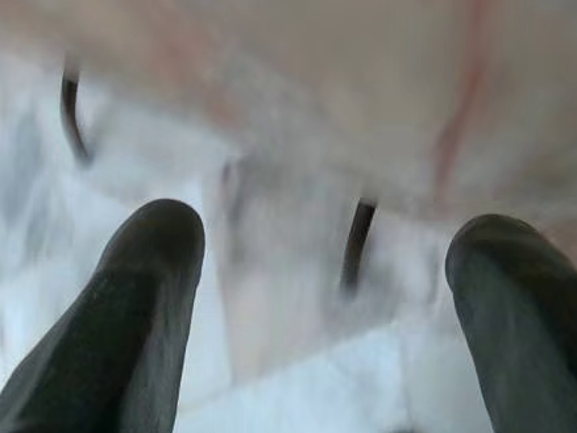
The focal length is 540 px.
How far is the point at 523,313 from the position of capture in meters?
0.07

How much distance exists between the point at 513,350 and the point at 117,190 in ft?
2.73

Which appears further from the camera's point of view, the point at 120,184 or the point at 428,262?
the point at 120,184

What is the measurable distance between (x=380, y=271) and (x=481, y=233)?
648 millimetres

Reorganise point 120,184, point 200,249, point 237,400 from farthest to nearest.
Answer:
point 120,184
point 237,400
point 200,249

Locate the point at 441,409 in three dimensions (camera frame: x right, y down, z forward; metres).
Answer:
(0.195, 0.246, 0.676)

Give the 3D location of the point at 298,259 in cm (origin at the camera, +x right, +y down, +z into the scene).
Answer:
(1.4, 6.1, 75.7)

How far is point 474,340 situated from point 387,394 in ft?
2.11

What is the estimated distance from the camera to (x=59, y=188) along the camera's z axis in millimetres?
867

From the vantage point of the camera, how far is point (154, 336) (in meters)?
0.07

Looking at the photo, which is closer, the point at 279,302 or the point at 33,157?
the point at 279,302

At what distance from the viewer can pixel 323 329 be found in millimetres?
724

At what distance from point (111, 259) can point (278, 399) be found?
2.207 ft

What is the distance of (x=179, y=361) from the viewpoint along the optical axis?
3.57 inches

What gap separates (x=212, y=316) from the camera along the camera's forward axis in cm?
75.6

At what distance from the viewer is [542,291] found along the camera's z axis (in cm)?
7.5

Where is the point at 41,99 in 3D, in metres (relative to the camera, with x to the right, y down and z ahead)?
(-0.429, -0.204, 0.923)

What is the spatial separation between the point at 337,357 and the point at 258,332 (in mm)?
113

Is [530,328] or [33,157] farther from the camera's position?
[33,157]

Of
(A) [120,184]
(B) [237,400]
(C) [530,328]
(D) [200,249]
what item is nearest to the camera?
(C) [530,328]

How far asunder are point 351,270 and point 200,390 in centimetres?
26.4

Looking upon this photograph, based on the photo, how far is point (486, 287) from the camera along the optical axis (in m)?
0.09

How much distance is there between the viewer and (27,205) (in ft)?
2.85
